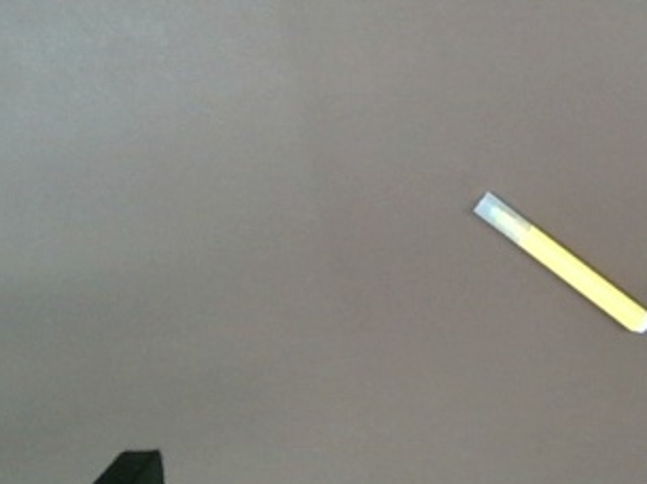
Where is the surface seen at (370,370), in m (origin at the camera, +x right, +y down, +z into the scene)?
(0.032, 0.083, 0.545)

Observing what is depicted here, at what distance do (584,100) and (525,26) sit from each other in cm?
5.8

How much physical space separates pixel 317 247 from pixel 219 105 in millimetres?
108

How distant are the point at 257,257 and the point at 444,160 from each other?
5.38 inches

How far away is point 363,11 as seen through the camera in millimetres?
496

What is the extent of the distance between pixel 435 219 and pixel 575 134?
102 millimetres

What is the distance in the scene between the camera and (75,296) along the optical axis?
58.0 cm

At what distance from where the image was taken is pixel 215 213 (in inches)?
21.49

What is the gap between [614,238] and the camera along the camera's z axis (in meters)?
0.491

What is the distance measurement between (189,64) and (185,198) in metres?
0.085

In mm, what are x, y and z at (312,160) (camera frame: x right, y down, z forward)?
(-5, -52, 524)

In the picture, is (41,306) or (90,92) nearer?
(90,92)

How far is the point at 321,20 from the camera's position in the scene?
0.503 meters

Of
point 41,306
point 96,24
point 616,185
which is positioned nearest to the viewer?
point 616,185

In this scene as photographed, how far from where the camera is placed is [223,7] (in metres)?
0.515

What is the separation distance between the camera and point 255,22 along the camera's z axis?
513 millimetres

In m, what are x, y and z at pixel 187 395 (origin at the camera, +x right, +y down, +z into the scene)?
(-0.087, 0.101, 0.578)

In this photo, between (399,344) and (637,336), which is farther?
(399,344)

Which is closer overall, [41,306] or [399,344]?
[399,344]

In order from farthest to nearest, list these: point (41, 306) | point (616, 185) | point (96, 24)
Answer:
point (41, 306), point (96, 24), point (616, 185)

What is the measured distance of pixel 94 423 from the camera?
1.961 ft

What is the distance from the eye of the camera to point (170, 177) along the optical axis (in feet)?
1.795

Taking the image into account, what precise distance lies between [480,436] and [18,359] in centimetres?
31.4
